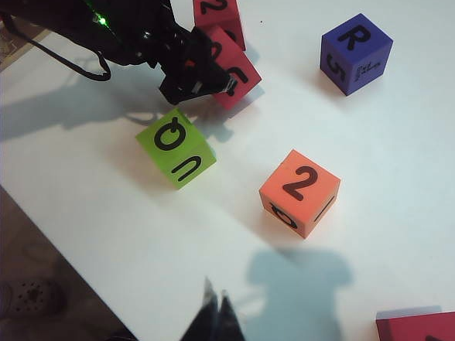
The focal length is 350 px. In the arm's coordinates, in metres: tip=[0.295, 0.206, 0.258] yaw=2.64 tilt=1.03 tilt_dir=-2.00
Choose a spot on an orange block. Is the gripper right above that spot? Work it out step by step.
Orange block: pixel (299, 192)
Where the gripper would land: (275, 336)
Error right in the image ≈ 0.025 m
Error up in the image ≈ 0.108 m
Image right, in the arm's axes = (cos(yaw), sin(yaw)) = (cos(2.64), sin(2.64)) = (-0.877, 0.481)
Image up, in the arm's axes = (-sin(yaw), cos(yaw)) = (-0.481, -0.877)
Move = error right · image right + error up · image up = 0.025 · (-0.877, 0.481) + 0.108 · (-0.481, -0.877) = (-0.074, -0.083) m
Goal = tip + move = (0.295, 0.206) + (-0.074, -0.083) = (0.221, 0.123) m
Length of the move = √((-0.074)² + (-0.083)²) = 0.111 m
Lined up (within 0.02 m)? 0.111 ≥ 0.02, so no
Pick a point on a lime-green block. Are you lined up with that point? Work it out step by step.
Lime-green block: pixel (179, 149)
Where the gripper would land: (275, 336)
Error right in the image ≈ -0.086 m
Error up in the image ≈ 0.156 m
Image right, in the arm's axes = (cos(yaw), sin(yaw)) = (cos(2.64), sin(2.64)) = (-0.877, 0.481)
Image up, in the arm's axes = (-sin(yaw), cos(yaw)) = (-0.481, -0.877)
Move = error right · image right + error up · image up = -0.086 · (-0.877, 0.481) + 0.156 · (-0.481, -0.877) = (0.000, -0.178) m
Goal = tip + move = (0.295, 0.206) + (0.000, -0.178) = (0.295, 0.028) m
Length of the move = √(0.000² + (-0.178)²) = 0.178 m
Lined up (within 0.02 m)? 0.178 ≥ 0.02, so no
